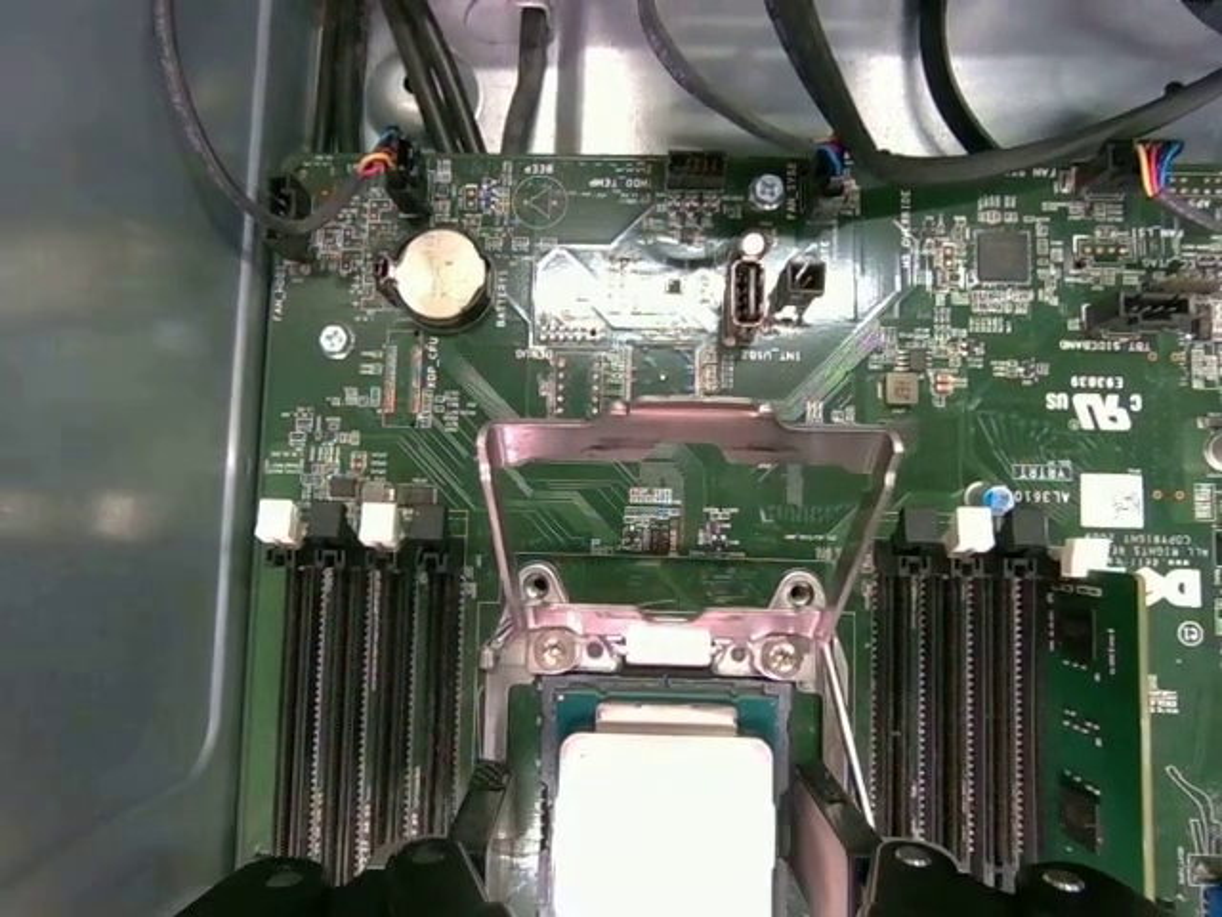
Let's figure out how wide the chip at column 1003, row 249 is.
Approx. 0.011 meters.

Estimate the distance from the camera to the chip at column 1003, row 249.
Approx. 0.164 meters.

